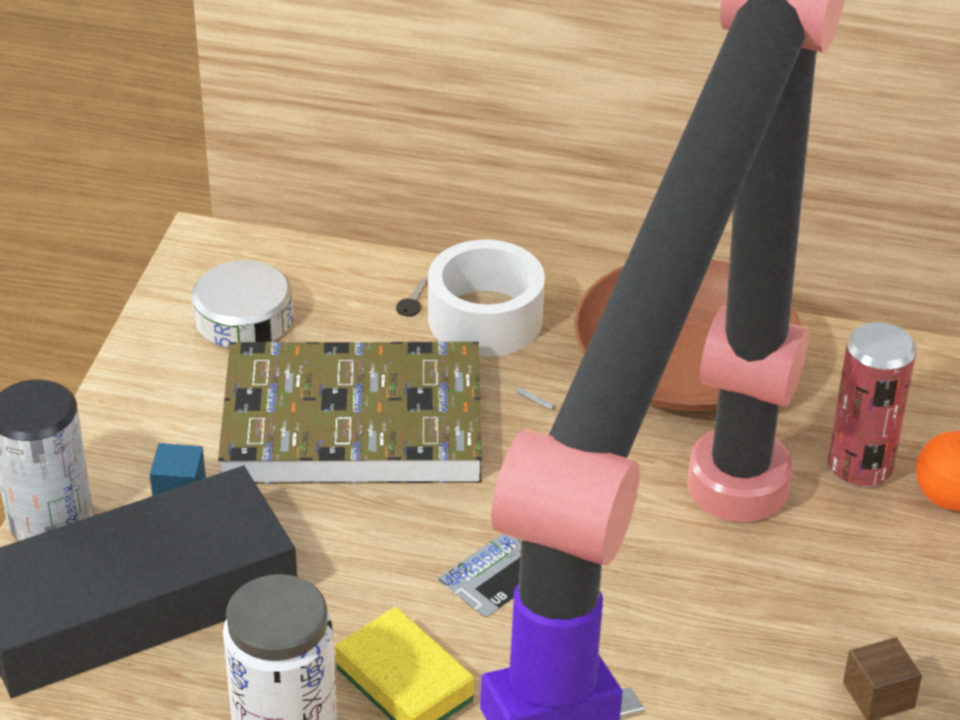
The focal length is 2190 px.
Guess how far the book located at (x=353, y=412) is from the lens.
It's roughly 176 cm from the lens.

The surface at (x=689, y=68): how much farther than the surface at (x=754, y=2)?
Around 54 cm deeper.

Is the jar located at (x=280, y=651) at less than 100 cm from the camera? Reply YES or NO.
NO

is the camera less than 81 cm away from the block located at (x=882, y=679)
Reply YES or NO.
NO

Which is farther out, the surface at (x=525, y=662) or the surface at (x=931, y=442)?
The surface at (x=931, y=442) is farther.

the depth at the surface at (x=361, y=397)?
177 cm or so.

